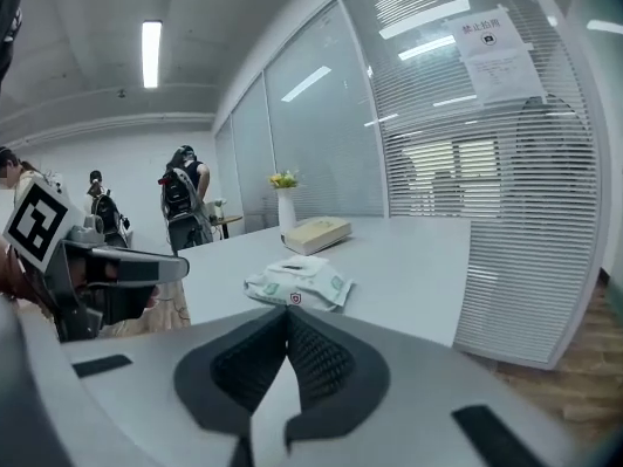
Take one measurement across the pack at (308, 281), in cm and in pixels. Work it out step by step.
Physical size ≈ 19.3 cm
Edge pixels: (250, 275), (350, 287)
Size in the image = √((350 - 250)² + (287 - 275)²) = 101 px
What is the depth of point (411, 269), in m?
0.337
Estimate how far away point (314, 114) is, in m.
1.253
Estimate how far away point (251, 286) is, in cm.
33.2
